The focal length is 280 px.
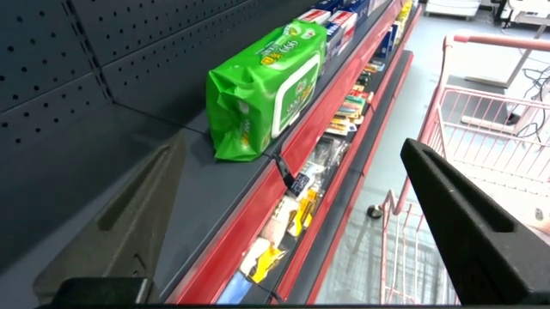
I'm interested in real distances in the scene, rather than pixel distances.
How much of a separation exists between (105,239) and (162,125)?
1.144 feet

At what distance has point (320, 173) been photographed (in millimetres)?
797

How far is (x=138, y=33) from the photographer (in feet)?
1.549

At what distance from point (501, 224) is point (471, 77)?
2.621 metres

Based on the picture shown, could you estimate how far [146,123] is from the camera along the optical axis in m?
0.405

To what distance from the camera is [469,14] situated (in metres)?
3.056

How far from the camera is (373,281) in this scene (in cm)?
116.0

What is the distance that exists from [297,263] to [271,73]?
544mm

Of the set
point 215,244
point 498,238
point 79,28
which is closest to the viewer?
point 498,238

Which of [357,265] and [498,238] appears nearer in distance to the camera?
[498,238]

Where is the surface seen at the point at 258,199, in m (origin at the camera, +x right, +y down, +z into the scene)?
(-0.020, 0.046, 0.318)

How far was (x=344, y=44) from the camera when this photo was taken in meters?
0.580

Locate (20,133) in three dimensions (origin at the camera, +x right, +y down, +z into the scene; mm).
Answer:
(-320, -31, 358)

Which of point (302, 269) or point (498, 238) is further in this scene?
point (302, 269)

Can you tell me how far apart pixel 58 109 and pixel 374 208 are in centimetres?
125.1

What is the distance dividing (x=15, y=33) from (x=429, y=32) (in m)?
3.333

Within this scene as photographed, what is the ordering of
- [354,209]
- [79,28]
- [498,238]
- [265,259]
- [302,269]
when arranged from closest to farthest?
[498,238] < [79,28] < [265,259] < [302,269] < [354,209]

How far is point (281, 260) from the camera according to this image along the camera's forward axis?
27.18 inches

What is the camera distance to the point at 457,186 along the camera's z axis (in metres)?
0.099

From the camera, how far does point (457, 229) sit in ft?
0.298

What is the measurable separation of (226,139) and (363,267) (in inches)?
42.26

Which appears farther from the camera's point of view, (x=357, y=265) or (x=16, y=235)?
(x=357, y=265)

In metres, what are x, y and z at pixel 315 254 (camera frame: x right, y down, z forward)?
(0.148, 0.367, 1.094)
